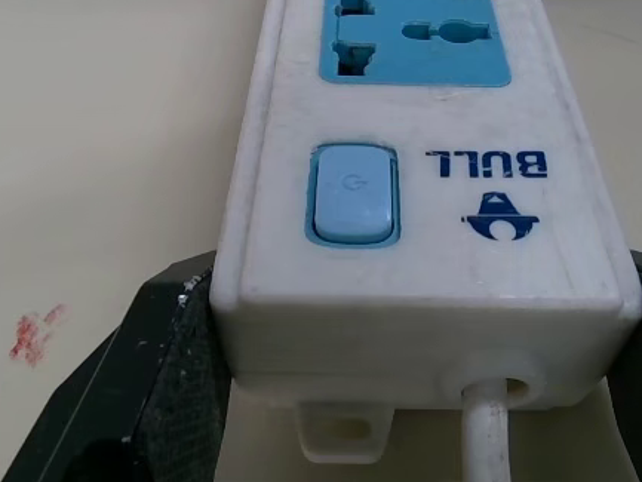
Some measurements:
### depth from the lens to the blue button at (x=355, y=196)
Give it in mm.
81

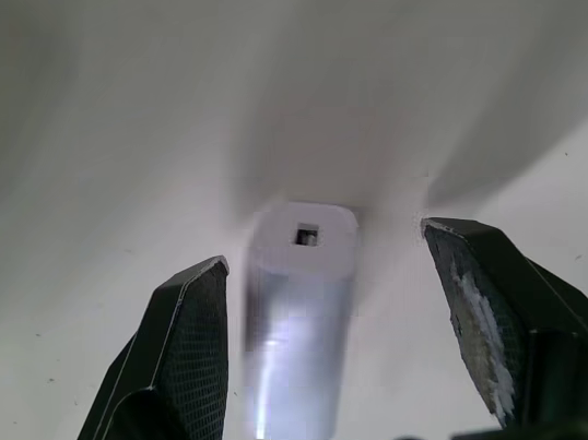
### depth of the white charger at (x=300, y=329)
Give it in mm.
93

